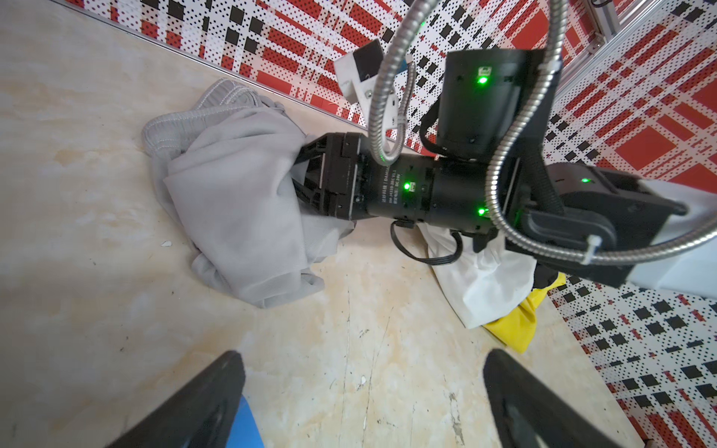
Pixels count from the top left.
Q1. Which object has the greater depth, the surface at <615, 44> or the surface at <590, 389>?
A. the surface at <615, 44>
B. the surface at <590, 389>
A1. A

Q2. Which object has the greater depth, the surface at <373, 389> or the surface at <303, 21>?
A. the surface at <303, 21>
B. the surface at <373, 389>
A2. A

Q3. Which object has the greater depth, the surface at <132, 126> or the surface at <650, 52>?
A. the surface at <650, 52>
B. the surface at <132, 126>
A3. A

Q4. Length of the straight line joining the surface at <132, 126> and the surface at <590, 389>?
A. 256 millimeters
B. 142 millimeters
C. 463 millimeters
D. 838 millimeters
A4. D

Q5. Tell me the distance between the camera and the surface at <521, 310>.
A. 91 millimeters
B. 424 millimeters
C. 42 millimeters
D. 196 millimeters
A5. B

